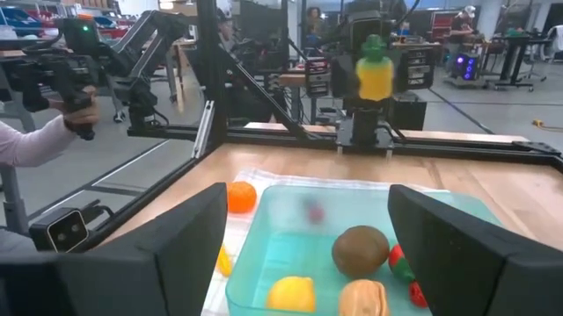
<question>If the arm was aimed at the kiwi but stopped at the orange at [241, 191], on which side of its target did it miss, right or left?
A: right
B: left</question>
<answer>B</answer>
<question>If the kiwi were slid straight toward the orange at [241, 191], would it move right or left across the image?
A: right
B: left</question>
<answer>B</answer>
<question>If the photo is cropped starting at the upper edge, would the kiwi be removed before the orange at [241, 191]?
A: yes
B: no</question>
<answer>B</answer>
